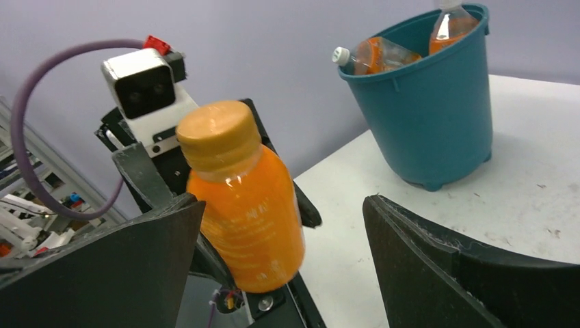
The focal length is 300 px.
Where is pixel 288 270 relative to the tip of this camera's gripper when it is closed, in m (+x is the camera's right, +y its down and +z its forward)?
(0.003, 0.045, 0.024)

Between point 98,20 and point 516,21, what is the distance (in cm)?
90.3

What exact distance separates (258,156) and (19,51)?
699 millimetres

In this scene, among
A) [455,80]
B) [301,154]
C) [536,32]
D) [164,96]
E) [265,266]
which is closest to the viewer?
[265,266]

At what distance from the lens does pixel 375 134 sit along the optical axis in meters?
0.575

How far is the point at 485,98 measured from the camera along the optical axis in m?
0.484

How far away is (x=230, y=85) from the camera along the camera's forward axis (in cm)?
74.1

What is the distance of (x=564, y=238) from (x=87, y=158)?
2.929ft

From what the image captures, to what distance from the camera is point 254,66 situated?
2.430 ft

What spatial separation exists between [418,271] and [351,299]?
443 mm

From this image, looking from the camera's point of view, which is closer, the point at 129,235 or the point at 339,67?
the point at 129,235

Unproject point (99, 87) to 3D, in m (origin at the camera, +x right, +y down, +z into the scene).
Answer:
(-0.404, -0.163, 0.631)

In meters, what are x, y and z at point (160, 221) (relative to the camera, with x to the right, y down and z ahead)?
(-0.044, 0.020, 0.102)

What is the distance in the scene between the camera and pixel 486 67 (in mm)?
464

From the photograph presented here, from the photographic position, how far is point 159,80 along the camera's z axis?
221 millimetres

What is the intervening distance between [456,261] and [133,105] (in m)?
0.228

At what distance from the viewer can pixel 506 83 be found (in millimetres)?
731

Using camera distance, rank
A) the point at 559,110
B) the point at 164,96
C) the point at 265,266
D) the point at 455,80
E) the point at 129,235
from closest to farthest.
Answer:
1. the point at 129,235
2. the point at 265,266
3. the point at 164,96
4. the point at 455,80
5. the point at 559,110

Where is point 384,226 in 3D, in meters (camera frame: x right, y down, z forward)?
(0.040, 0.026, 0.121)

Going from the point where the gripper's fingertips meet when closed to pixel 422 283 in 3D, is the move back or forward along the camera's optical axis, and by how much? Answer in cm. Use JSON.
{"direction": "back", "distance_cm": 6.1}

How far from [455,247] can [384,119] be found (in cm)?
45.5

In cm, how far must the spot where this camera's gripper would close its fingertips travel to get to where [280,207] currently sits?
1.0

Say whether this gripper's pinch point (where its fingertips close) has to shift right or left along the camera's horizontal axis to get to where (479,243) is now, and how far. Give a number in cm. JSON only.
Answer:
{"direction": "right", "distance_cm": 5.9}

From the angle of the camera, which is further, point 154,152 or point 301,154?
point 301,154

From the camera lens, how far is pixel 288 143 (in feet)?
2.810

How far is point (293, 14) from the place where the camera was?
0.725 m

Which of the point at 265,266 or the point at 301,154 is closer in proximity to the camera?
the point at 265,266
